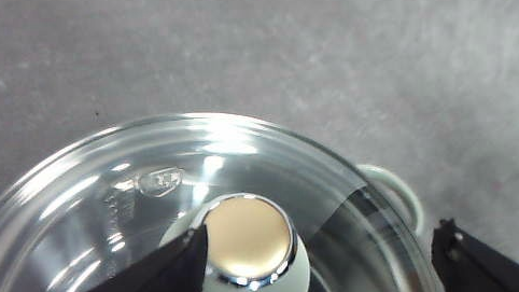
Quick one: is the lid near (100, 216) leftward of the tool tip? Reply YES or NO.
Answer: YES
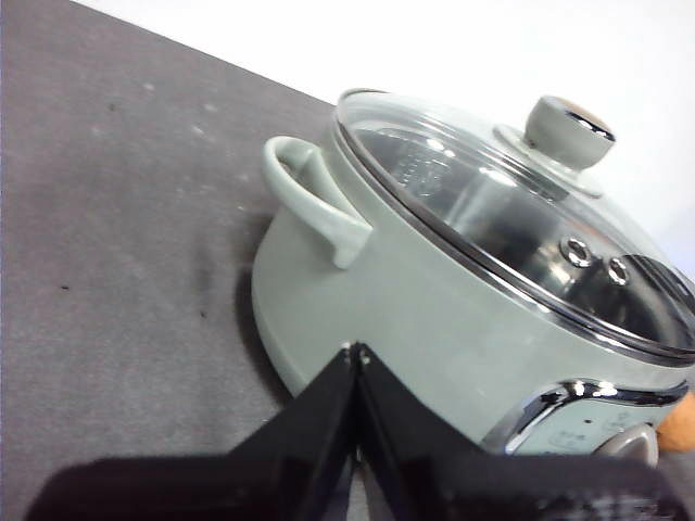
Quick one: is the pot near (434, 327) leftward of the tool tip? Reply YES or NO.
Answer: NO
